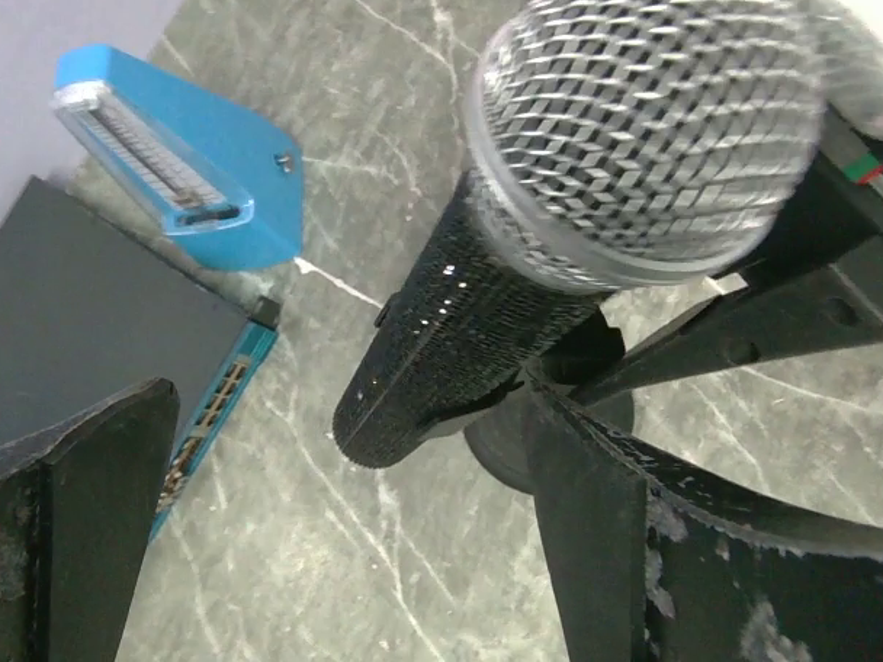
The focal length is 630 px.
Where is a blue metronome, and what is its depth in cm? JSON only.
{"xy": [204, 161], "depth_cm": 41.4}
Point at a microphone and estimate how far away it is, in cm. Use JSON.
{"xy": [644, 109], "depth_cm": 8.1}
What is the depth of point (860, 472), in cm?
34.6
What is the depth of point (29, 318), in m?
0.533
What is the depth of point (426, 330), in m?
0.153
